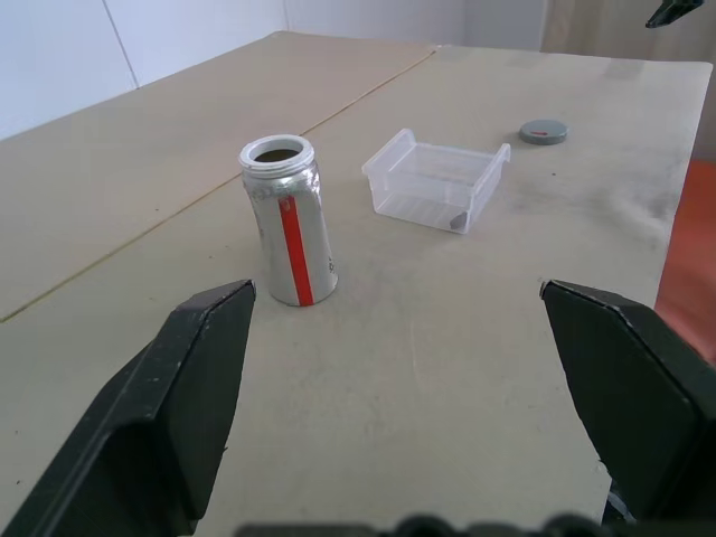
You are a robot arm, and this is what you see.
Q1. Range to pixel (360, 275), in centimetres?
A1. Roughly 33.0 centimetres.

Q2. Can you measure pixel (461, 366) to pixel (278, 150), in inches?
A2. Approximately 6.9 inches.

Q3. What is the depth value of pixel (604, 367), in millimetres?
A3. 79 millimetres, roughly.

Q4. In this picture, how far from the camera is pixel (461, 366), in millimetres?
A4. Its depth is about 261 millimetres.

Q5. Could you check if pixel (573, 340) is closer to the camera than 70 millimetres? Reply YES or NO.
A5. NO

